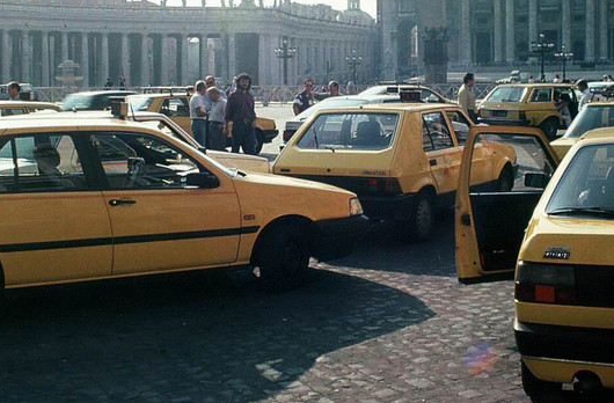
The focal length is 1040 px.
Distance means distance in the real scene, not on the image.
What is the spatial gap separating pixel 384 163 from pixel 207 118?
8.86 meters

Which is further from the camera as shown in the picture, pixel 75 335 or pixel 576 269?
pixel 75 335

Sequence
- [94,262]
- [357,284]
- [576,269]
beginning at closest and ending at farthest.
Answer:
1. [576,269]
2. [94,262]
3. [357,284]

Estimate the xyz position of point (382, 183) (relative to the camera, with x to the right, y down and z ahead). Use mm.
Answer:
(769, -182, 10523)

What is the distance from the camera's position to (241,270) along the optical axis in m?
9.33

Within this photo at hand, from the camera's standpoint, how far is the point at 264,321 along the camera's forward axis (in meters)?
7.33

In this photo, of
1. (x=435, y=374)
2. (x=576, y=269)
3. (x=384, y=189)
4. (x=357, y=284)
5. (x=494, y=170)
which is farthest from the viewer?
(x=494, y=170)

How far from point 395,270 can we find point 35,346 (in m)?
3.70

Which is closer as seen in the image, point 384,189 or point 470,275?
point 470,275

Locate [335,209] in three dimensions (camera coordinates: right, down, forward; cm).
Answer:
(24, 6, 876)

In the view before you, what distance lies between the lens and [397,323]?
731cm

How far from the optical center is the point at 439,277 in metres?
9.00

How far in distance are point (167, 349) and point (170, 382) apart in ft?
2.43

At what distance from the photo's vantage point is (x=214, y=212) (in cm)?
789

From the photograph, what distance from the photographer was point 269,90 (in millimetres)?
69535

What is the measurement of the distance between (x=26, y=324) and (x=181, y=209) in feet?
4.44

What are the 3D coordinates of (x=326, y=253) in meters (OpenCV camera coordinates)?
(0.16, 0.42, 8.63)

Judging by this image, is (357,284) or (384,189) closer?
(357,284)

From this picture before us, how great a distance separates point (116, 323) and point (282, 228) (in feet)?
5.52

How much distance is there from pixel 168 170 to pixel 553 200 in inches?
137

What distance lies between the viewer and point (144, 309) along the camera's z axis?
25.2 ft

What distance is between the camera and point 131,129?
788 cm

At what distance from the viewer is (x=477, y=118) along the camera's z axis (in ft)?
62.6
